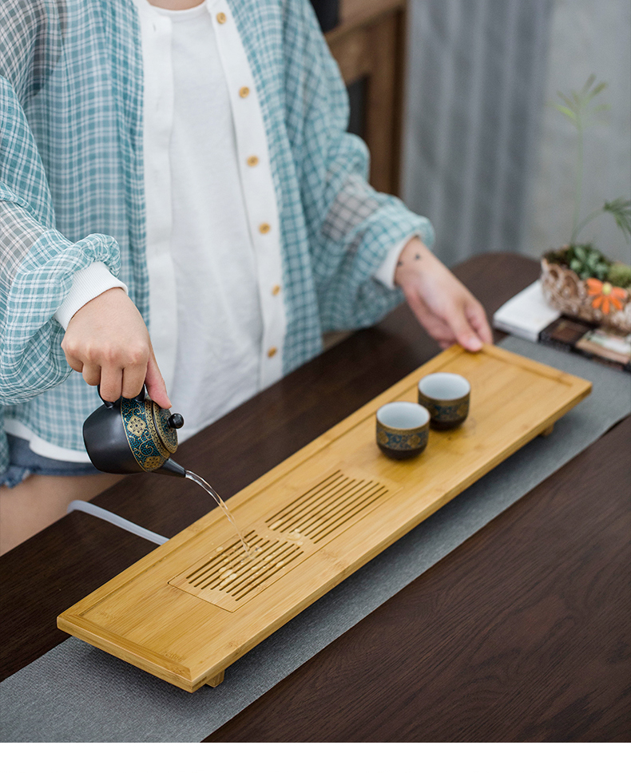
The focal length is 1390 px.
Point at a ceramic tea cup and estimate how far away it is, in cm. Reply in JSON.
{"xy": [402, 429], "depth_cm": 162.0}
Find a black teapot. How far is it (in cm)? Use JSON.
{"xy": [132, 437], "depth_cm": 144.9}
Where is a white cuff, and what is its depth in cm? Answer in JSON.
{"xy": [86, 290], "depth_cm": 148.0}
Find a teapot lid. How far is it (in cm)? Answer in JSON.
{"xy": [164, 427], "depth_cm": 146.7}
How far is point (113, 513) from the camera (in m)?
1.636
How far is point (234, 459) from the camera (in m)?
1.724
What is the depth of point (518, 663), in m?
1.414
